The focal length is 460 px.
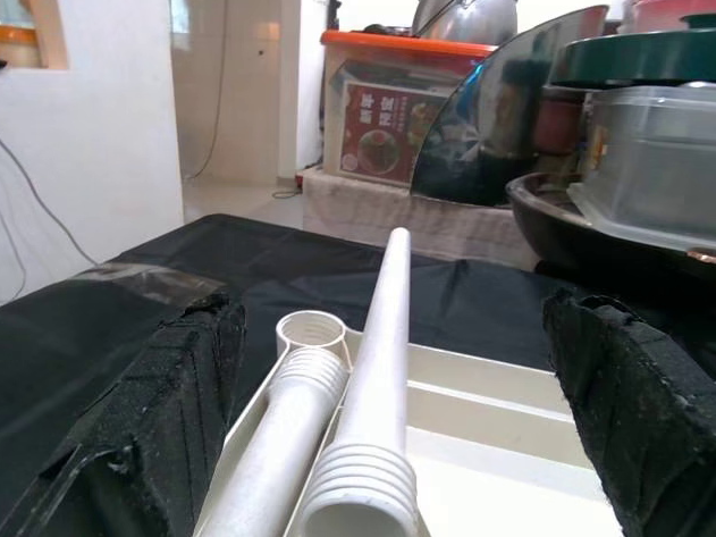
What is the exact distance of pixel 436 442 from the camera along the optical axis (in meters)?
0.295

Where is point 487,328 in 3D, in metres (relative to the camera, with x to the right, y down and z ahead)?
(0.125, 0.059, 0.448)

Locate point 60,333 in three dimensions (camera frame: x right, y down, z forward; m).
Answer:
(-0.250, 0.054, 0.387)

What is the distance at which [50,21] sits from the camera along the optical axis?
4.697 feet

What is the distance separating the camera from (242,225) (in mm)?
667

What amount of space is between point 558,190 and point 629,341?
0.735 metres

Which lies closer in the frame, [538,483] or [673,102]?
[538,483]

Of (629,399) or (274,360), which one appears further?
(274,360)

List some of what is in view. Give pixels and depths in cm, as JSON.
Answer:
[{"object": "red picture label", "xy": [386, 132], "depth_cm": 93.2}]

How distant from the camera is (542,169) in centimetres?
91.8

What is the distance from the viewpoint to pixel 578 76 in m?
0.594

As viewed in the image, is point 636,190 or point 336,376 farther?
point 636,190

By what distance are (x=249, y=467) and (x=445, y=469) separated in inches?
4.55

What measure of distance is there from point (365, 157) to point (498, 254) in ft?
1.105

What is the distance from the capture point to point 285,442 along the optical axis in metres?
0.255

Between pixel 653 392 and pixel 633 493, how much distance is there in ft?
0.058

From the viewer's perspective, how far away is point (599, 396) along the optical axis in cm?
8.3

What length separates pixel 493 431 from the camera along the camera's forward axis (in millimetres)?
302
